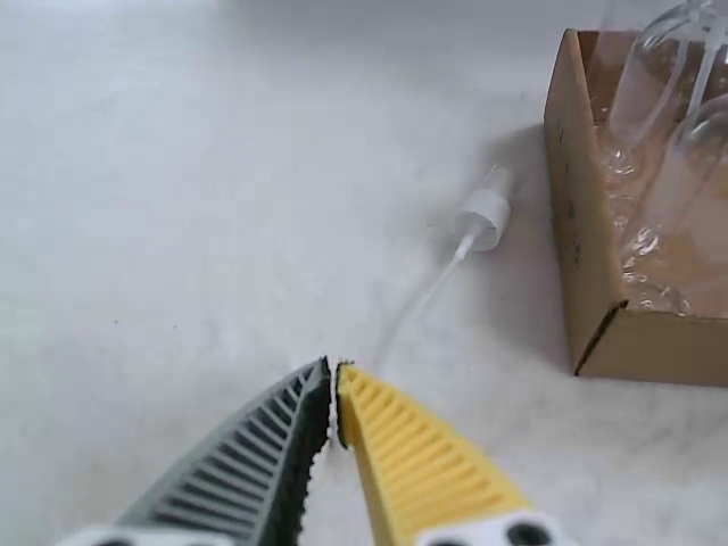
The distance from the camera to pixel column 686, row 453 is 17.5cm.
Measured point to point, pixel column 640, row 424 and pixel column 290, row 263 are 15.4cm apart.
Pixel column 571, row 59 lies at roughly 23.2cm from the camera.
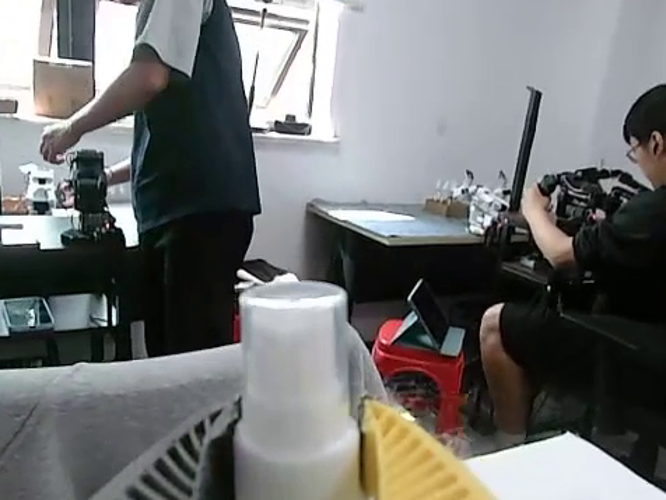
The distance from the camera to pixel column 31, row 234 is 117.0cm.
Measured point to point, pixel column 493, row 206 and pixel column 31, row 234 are 185.7cm apart.
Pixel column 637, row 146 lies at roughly 172.9cm from the camera.
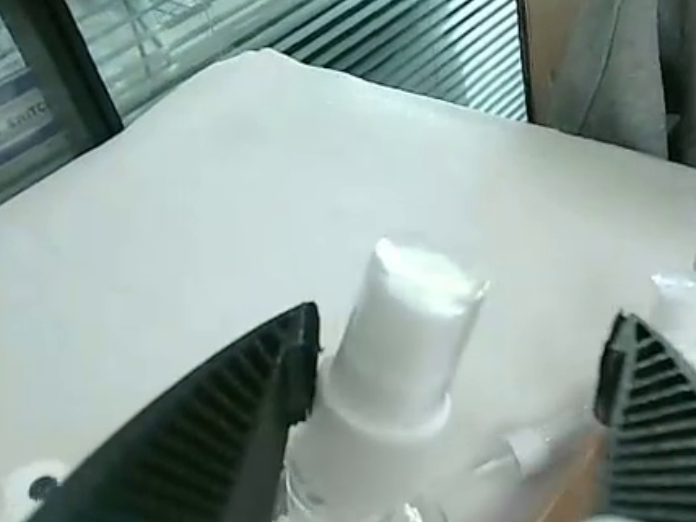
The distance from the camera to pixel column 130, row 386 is 45.6cm.
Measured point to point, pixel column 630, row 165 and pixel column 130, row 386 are 38.7cm apart.
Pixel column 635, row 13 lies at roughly 49.0cm from the camera.
